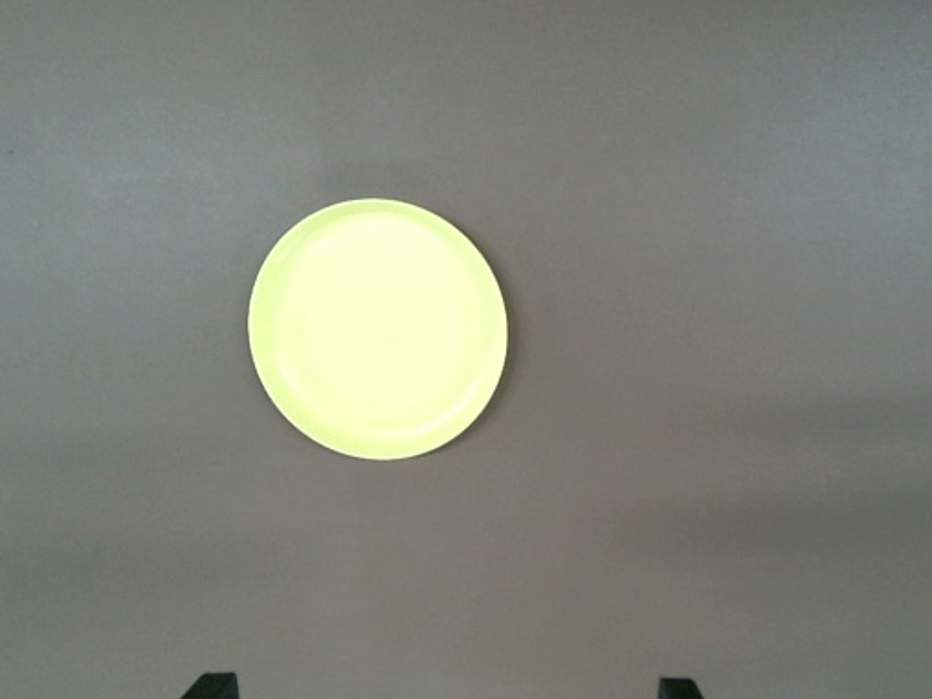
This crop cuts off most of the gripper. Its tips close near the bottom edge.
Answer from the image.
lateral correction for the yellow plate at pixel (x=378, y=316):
Left.
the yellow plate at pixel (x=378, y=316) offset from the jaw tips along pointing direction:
36.4 centimeters.
